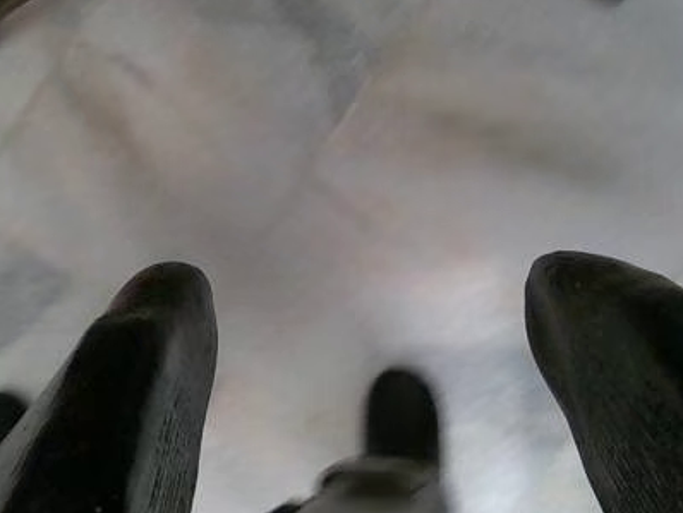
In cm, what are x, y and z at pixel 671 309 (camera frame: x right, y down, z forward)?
(3.6, 0.6, 7.6)

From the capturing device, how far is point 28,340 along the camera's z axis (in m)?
0.655

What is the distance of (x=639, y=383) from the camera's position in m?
0.073

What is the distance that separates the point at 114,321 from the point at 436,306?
0.573 meters

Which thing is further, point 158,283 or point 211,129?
point 211,129

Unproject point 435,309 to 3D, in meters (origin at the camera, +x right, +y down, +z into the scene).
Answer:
(0.084, 0.048, 0.636)

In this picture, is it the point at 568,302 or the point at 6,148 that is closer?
the point at 568,302

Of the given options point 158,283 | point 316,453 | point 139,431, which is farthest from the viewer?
point 316,453

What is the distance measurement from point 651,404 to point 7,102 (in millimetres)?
740

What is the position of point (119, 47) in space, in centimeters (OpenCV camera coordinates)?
(-22.5, -21.2, 67.2)

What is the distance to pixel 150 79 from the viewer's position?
666mm

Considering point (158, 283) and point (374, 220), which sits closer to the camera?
point (158, 283)

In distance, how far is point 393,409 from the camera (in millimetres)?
607

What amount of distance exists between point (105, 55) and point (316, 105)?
0.732 ft

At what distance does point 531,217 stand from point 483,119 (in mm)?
101

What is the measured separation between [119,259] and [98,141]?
12.1cm

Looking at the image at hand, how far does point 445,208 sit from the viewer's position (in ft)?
2.105

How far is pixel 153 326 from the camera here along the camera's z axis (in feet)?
0.238

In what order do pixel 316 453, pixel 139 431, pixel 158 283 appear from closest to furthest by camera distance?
1. pixel 139 431
2. pixel 158 283
3. pixel 316 453

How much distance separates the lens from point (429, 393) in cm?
62.6

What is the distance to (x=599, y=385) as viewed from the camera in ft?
0.271

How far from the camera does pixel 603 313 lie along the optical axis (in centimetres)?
8.2

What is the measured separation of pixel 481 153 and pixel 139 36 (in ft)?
1.169
